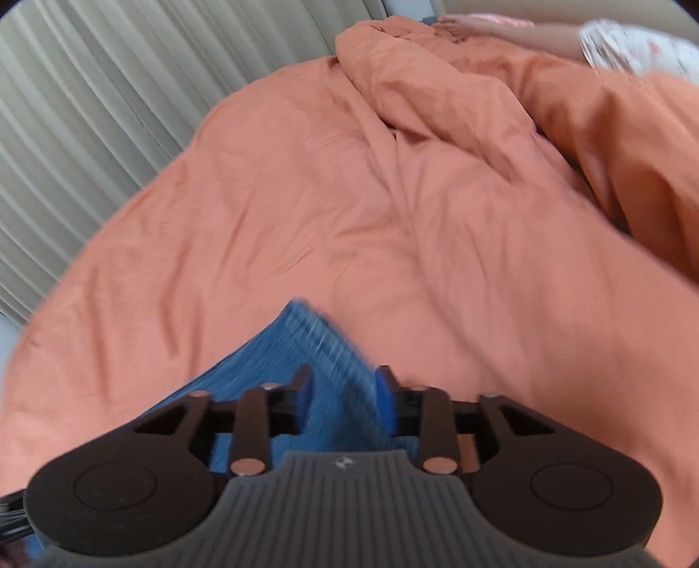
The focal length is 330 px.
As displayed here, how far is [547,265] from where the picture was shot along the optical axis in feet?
0.479

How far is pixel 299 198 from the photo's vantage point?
12.93 inches

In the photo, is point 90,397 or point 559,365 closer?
point 559,365

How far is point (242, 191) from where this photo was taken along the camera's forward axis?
377 millimetres

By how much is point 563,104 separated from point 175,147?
1.380 meters

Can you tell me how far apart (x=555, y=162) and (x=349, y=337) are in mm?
200

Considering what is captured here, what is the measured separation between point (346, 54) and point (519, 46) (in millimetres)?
398

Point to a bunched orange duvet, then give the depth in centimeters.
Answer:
(545,109), 19.0 centimeters

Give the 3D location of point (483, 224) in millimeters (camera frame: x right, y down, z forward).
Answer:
(78, -44, 182)

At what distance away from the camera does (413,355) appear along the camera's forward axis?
199 millimetres

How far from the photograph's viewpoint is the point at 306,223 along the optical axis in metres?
0.305

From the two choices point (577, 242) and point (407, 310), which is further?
point (407, 310)

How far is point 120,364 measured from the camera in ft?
1.052

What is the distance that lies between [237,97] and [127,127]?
0.815 meters

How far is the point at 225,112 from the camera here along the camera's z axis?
1.740 feet

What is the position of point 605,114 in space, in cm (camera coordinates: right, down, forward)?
(13.3, -9.7, 11.2)

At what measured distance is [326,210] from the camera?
30.1cm

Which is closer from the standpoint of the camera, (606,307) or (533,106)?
(606,307)
